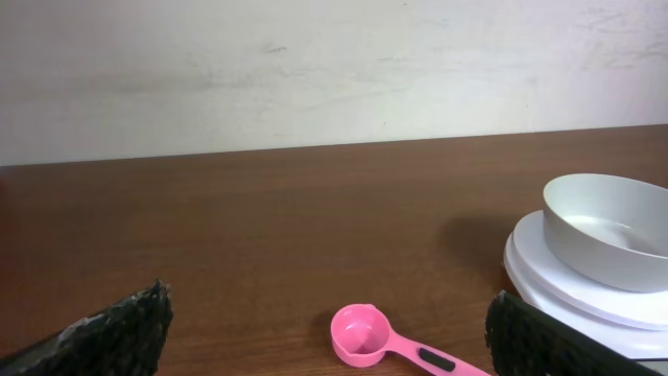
Input: What's the move from fingertips to the white scale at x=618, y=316, per gripper axis?
Output: Right 21.0cm, down 12.2cm, forward 11.0cm
Input: Is the spoon less than 29cm away from the gripper tips or not? Reply YES or NO.
Output: YES
Input: Need the left-right offset of the bowl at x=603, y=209 wrt the fingertips.
Output: Right 26.2cm
Input: How far ahead of the fingertips, along the gripper's axis, is the bowl?
Output: About 21.4cm
